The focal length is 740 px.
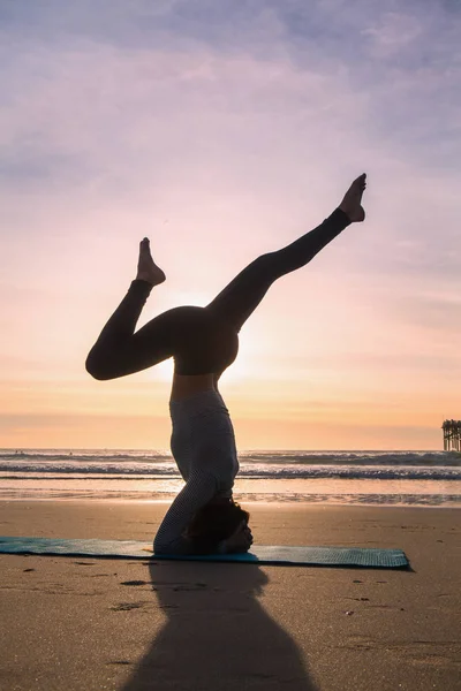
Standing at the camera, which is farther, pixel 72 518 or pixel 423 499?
pixel 423 499

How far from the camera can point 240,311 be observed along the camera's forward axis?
149 inches

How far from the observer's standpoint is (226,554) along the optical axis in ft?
12.3

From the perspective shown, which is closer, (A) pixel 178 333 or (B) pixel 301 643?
(B) pixel 301 643

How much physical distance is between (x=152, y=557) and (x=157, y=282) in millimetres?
1352

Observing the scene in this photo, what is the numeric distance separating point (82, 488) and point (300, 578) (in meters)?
11.2

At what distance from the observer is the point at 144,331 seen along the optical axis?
3479 millimetres

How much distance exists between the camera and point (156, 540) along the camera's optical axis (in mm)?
3818

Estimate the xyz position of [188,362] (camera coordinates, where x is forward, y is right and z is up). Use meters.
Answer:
(3.75, -0.21, -0.08)

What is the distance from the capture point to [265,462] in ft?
96.1

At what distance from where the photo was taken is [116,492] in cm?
1230

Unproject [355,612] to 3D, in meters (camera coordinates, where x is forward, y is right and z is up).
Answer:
(2.33, 0.39, -0.84)

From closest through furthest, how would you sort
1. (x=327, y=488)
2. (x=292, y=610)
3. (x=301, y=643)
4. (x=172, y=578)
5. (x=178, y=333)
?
(x=301, y=643) < (x=292, y=610) < (x=172, y=578) < (x=178, y=333) < (x=327, y=488)

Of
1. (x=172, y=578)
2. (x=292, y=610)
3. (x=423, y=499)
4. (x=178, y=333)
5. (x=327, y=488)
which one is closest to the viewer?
(x=292, y=610)

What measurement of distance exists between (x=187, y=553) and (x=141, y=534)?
138cm

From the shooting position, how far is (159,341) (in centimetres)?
349

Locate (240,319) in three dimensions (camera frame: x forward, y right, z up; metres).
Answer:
(3.82, 0.05, 0.13)

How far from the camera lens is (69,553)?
3.71 meters

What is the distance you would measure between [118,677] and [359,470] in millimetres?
21184

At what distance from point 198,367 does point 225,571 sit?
1.04 meters

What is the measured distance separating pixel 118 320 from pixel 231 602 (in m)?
1.46

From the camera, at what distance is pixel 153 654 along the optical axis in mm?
1774

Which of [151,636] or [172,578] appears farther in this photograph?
[172,578]
